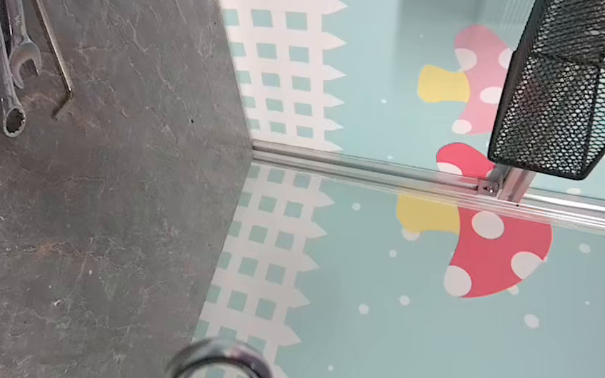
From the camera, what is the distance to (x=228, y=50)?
2.202ft

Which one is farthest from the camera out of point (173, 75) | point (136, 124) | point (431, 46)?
point (431, 46)

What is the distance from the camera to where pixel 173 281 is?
0.624m

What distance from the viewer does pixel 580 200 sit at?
849mm

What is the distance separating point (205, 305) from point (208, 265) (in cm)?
9.3

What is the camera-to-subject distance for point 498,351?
766mm

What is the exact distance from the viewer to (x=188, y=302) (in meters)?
0.692

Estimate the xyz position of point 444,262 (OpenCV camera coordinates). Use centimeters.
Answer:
(21.8, 10.8, 83.4)

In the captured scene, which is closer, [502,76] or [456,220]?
[502,76]

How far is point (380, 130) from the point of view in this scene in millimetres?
830

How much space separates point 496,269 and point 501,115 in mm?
356

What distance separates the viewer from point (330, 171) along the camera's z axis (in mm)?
912

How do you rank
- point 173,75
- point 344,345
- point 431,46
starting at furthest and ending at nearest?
1. point 344,345
2. point 431,46
3. point 173,75

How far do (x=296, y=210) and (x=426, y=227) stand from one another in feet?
0.718

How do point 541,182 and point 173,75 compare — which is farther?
point 541,182

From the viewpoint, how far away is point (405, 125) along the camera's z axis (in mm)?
804

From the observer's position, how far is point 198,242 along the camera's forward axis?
689mm

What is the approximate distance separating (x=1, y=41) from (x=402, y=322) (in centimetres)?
68.0

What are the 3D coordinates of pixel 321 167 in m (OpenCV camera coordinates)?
(0.027, -0.040, 0.913)

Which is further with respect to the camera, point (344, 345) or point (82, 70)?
point (344, 345)

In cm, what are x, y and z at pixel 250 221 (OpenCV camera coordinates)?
(-10.2, 5.5, 88.5)

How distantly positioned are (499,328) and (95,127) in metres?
0.650

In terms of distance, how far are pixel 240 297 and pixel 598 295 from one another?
0.530 metres
